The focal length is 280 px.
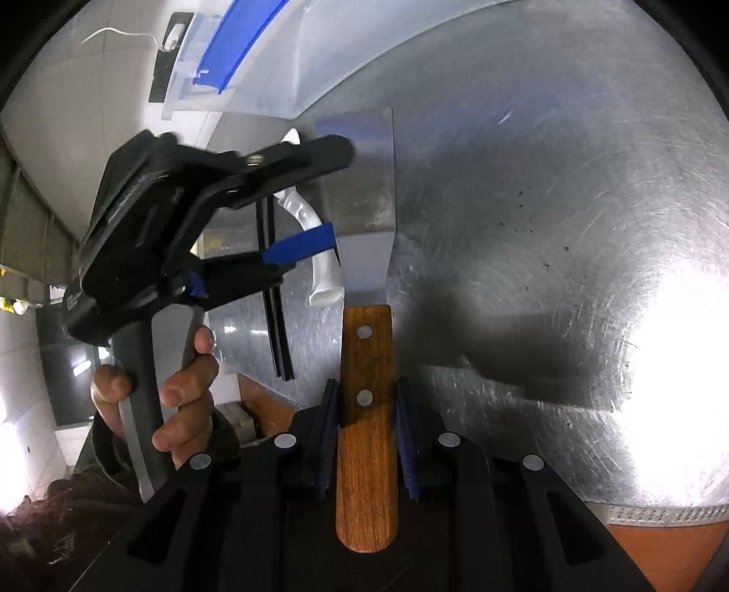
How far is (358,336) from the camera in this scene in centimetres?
12.3

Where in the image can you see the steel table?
(547, 228)

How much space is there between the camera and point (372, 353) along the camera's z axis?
120mm

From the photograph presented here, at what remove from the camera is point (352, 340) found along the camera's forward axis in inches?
4.81

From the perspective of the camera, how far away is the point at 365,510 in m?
0.090

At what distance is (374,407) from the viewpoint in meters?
0.109

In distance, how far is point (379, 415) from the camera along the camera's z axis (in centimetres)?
10.7

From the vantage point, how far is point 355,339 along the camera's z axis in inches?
4.84

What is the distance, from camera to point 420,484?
0.063m
